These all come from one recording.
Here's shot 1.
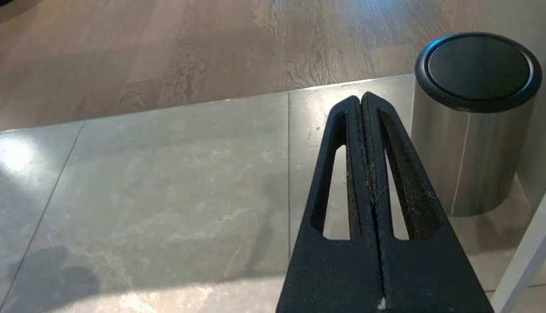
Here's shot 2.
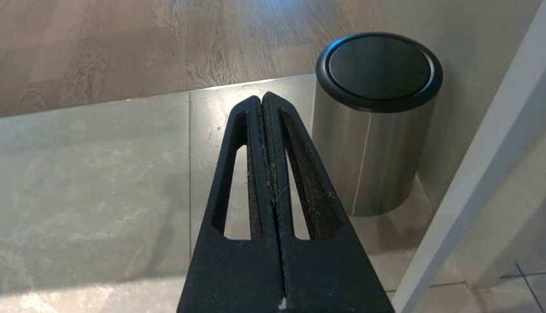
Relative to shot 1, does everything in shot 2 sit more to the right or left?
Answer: left
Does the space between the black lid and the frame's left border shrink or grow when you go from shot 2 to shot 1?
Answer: grow
